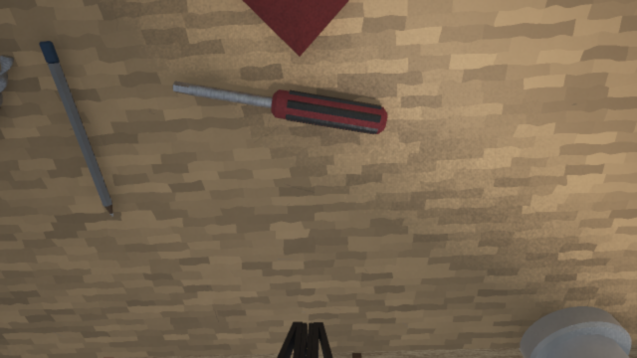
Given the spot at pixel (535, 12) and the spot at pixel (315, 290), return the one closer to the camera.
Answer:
That's the spot at pixel (535, 12).
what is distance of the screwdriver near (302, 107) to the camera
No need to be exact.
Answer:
Somewhere near 0.21 m.
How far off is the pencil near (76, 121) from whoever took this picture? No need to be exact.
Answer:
I'd say 0.23 m.
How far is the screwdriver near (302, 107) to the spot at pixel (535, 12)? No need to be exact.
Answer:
It's about 0.15 m.
